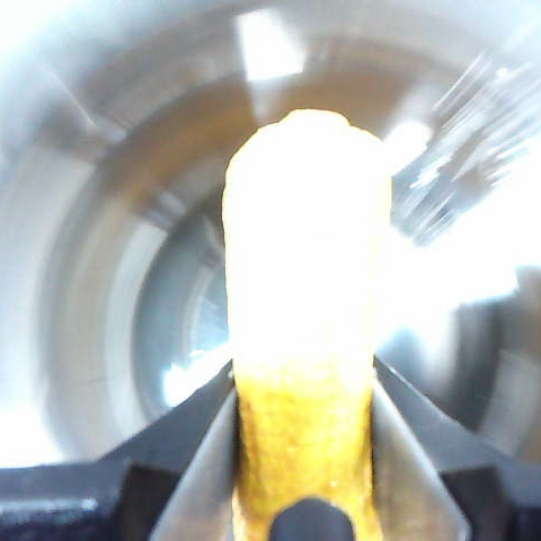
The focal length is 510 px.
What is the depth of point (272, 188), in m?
0.10
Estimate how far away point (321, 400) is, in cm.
10.4
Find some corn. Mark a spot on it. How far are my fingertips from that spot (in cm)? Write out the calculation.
Where the fingertips would meet: pixel (303, 366), depth ≈ 13.4 cm
Corn: pixel (306, 306), depth ≈ 10.0 cm
Ahead = object depth − fingertip depth = 10.0 − 13.4 = -3.4 cm
Right of the fingertips ≈ 0.0 cm
Down from the fingertips ≈ -1.9 cm
Straight-line distance = √(ahead² + right² + down²) = √((-3.4)² + 0.0² + (-1.9)²) = 3.9 cm
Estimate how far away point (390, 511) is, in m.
0.10
